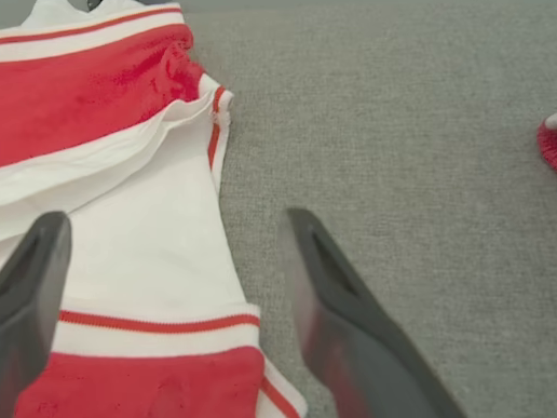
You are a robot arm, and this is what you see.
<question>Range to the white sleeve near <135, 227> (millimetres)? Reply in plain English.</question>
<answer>The camera is separated from the white sleeve near <135, 227> by 199 mm.</answer>
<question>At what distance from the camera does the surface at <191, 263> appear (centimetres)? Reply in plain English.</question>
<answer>Seen from the camera, the surface at <191, 263> lies at a depth of 19.1 cm.</answer>
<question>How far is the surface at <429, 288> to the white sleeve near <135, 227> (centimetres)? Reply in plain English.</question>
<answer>Going straight from the surface at <429, 288> to the white sleeve near <135, 227> covers 10.6 cm.</answer>
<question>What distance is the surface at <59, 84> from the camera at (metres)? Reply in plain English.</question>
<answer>Measured from the camera, the surface at <59, 84> is 0.246 m away.</answer>
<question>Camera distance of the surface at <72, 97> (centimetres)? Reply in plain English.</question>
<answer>Relative to the camera, the surface at <72, 97> sits at a depth of 24.1 cm.</answer>
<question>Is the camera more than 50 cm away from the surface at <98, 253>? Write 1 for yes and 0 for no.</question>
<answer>0</answer>
